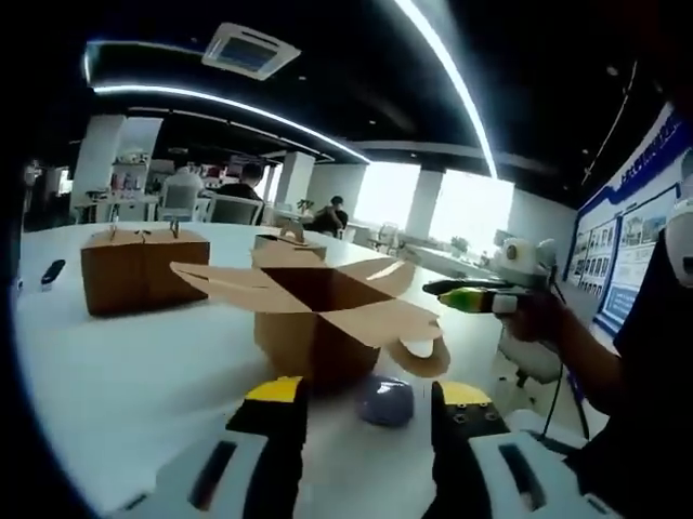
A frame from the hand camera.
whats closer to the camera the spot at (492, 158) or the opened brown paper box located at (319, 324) The opened brown paper box located at (319, 324) is closer.
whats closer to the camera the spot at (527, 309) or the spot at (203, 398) The spot at (203, 398) is closer.
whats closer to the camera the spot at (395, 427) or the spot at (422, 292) The spot at (395, 427) is closer.
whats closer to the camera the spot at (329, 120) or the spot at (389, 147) The spot at (329, 120) is closer.
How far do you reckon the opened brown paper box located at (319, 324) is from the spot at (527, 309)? Roughly 22.7 cm in a straight line.
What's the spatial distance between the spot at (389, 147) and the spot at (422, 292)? Approximately 439.7 cm.
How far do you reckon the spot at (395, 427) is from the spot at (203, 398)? I get 15.6 cm.
